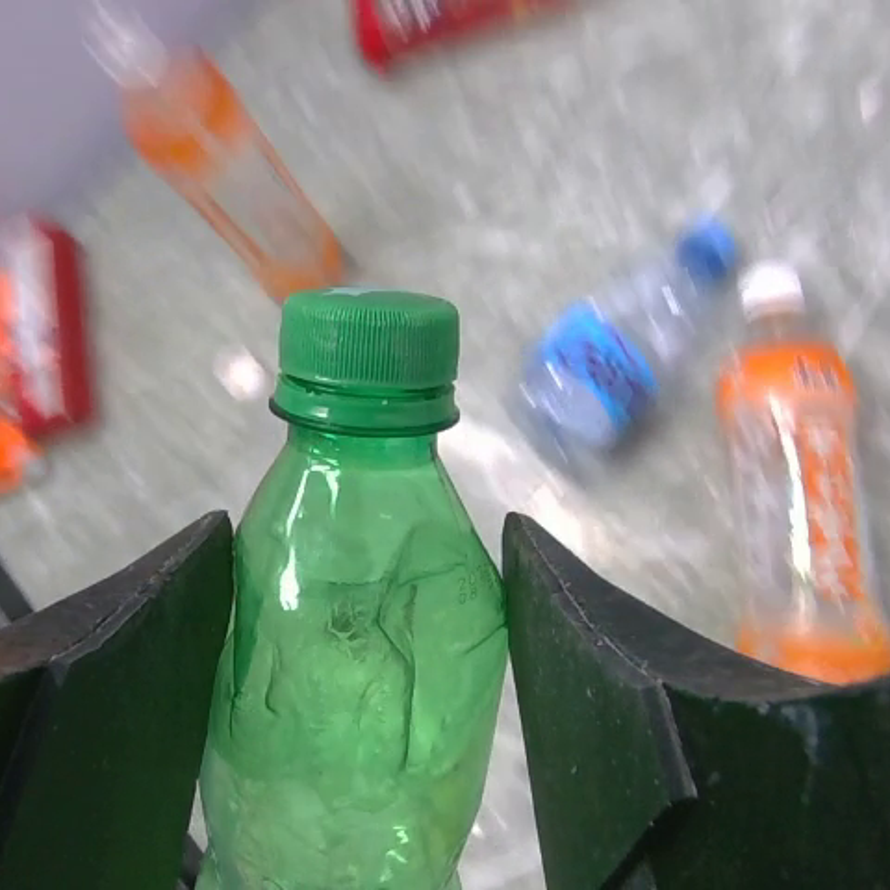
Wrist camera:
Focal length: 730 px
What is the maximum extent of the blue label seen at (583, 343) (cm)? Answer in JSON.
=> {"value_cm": 6.7}
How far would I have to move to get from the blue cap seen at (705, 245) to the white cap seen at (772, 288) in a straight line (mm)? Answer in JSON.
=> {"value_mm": 51}
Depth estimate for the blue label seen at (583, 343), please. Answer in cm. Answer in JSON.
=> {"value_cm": 38.3}
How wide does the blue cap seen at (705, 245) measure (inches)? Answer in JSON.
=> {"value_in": 1.4}
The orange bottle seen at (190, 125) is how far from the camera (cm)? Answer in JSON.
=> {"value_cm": 38.2}
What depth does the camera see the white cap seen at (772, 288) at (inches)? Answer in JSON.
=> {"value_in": 15.1}
